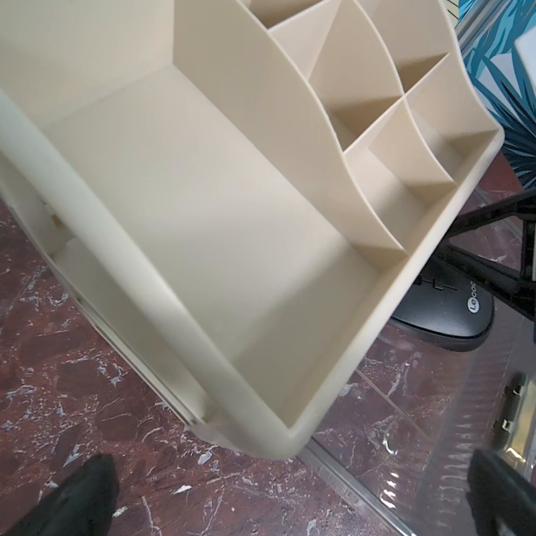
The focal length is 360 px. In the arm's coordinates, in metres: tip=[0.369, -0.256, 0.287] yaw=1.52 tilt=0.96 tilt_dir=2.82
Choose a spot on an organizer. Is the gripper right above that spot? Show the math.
Organizer: pixel (229, 131)
Spot straight below the gripper: (273, 464)
Offset right in the picture ≈ -0.020 m
Offset up in the picture ≈ 0.128 m
Picture right, in the arm's axes = (cos(yaw), sin(yaw)) = (cos(1.52), sin(1.52)) = (0.051, 0.999)
Picture up, in the arm's axes = (-sin(yaw), cos(yaw)) = (-0.999, 0.051)
Move = offset right * picture right + offset up * picture up = -0.020 * (0.051, 0.999) + 0.128 * (-0.999, 0.051) = (-0.129, -0.013) m
New position = tip + move = (0.369, -0.256) + (-0.129, -0.013) = (0.240, -0.269) m
Distance to move = sqrt((-0.129)^2 + (-0.013)^2) = 0.130 m
Lined up (within 0.02 m)? 0.130 >= 0.02, so no
